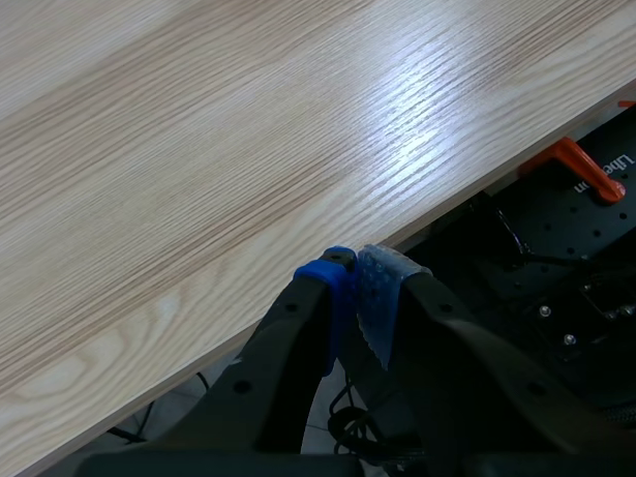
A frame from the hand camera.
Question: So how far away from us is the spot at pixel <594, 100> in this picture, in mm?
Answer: About 186 millimetres

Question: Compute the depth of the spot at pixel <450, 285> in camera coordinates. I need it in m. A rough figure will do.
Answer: About 0.39 metres

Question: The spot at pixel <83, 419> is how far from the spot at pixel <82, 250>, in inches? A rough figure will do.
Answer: About 3 inches

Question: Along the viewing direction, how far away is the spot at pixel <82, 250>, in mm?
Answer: About 211 millimetres

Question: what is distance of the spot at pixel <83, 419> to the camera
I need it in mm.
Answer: About 179 millimetres

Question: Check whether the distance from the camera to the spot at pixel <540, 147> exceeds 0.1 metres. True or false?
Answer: True

